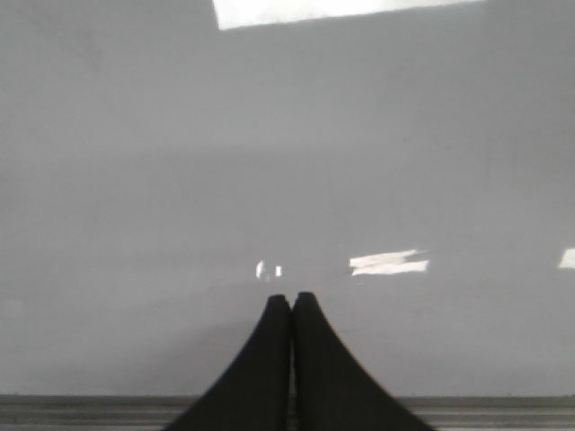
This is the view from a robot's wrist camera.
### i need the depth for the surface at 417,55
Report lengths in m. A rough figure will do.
0.16 m

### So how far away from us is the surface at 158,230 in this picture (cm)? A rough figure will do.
16 cm

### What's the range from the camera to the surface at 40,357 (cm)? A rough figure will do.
15 cm

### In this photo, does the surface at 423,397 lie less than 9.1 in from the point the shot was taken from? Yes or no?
Yes

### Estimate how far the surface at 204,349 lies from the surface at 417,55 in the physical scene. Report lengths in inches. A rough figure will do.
5 in

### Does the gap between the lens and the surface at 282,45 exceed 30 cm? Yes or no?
No

